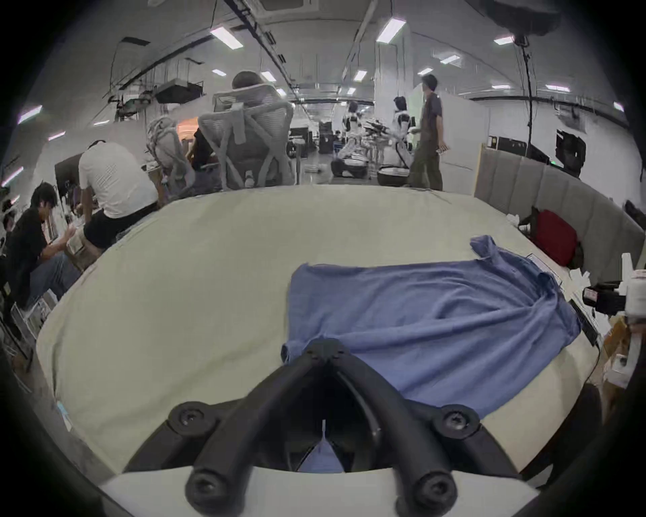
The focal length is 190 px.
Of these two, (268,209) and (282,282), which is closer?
(282,282)

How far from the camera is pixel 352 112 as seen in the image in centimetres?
290.5

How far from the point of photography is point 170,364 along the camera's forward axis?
7.12 inches

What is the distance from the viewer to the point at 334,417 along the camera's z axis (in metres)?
0.078

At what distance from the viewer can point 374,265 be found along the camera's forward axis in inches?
14.66

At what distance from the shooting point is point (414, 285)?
0.310 meters

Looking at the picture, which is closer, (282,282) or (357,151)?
(282,282)

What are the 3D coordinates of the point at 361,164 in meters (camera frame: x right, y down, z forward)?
(0.737, -1.830, 3.358)

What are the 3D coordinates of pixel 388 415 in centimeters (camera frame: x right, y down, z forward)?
(2.2, 5.4, 4.9)

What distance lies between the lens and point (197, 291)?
0.998ft

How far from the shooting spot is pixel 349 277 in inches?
13.17

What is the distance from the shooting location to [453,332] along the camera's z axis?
0.221 metres

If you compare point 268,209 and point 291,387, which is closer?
point 291,387

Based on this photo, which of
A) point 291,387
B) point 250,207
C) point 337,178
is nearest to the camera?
point 291,387

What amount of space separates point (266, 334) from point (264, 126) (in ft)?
3.339

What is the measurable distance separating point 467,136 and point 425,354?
3573 mm

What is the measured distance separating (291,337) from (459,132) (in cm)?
357.2

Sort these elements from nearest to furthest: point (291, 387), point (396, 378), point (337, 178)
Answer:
point (291, 387) → point (396, 378) → point (337, 178)

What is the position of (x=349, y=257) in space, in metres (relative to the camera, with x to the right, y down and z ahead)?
(0.054, -0.002, 0.394)

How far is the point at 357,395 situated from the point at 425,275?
32.3cm

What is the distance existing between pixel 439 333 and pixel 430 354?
0.037 meters

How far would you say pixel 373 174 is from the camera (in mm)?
3482

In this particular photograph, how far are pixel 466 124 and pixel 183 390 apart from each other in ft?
12.505
